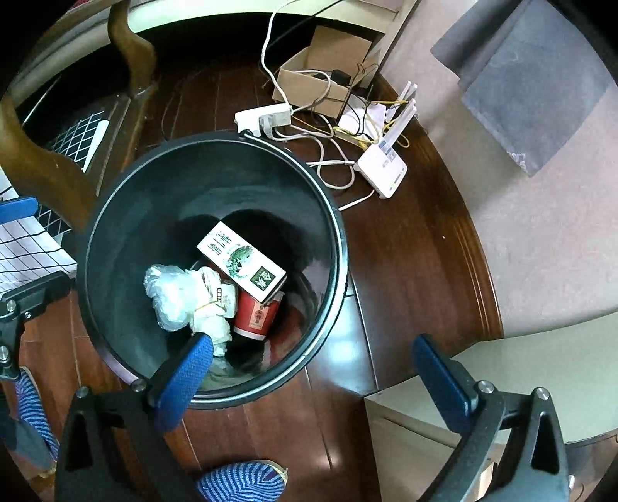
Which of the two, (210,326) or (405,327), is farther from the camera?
(405,327)

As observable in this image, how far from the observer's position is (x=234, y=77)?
0.567m

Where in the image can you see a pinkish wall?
(541,239)

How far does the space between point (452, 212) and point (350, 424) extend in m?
0.550

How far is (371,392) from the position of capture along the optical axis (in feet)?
1.296

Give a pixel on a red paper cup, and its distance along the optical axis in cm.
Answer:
(255, 317), 33.5 cm

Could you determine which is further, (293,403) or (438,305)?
(438,305)

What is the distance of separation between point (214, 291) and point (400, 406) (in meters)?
0.325

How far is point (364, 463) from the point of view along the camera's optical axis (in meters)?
0.346

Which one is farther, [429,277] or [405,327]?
[429,277]

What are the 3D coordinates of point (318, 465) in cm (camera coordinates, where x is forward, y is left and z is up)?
(33.0, -1.2, -37.5)

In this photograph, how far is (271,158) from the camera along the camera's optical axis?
0.208 m

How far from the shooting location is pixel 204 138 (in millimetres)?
192

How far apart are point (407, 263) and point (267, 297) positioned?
333 millimetres

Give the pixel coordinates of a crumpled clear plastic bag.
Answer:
[170,295]

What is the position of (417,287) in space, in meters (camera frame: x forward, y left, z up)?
(0.481, -0.230, -0.046)

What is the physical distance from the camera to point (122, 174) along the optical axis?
163 millimetres

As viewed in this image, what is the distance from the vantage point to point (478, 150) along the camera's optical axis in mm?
410

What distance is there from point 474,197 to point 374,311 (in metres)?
0.380

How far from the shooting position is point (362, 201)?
0.512 meters

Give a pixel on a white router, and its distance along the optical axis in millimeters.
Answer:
(381,170), 505 millimeters
